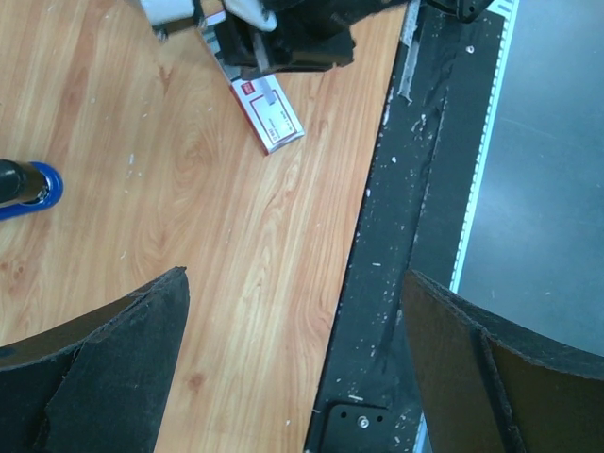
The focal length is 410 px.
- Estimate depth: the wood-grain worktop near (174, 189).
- Approx. 34.6 cm.
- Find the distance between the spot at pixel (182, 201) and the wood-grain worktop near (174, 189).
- Approx. 1.2 cm.
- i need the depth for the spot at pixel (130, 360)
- Approx. 9.6 cm.
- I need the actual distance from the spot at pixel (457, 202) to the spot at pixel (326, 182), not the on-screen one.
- Approx. 14.8 cm.
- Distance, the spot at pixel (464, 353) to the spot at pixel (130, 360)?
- Approx. 7.9 cm.
